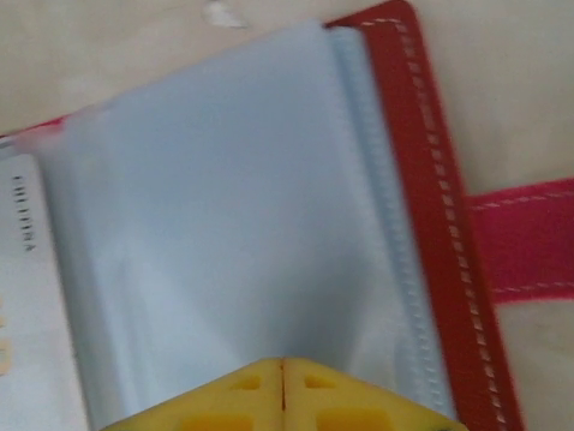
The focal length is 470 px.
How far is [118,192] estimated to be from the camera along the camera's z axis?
10.9 centimetres

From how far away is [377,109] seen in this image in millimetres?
97

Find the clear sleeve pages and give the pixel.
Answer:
(219, 210)

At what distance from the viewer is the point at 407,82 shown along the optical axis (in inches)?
3.76

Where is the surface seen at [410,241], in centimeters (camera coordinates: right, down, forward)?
(2.5, 0.5, 9.6)

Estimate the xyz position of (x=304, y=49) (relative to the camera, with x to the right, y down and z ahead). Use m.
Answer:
(0.004, -0.035, 0.099)

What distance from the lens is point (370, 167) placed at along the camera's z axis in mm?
97

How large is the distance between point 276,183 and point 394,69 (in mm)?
34

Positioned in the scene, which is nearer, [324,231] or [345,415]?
[345,415]

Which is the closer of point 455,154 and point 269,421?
point 269,421

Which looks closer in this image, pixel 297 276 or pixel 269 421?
pixel 269 421

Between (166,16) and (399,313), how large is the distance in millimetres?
85

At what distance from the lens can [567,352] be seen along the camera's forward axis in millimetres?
90

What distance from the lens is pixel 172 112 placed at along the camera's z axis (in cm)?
10.6

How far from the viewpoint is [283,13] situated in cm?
10.3

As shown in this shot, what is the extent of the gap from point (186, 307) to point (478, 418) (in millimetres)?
64

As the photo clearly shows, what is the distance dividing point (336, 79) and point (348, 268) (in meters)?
0.039

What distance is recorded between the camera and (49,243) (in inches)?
4.25
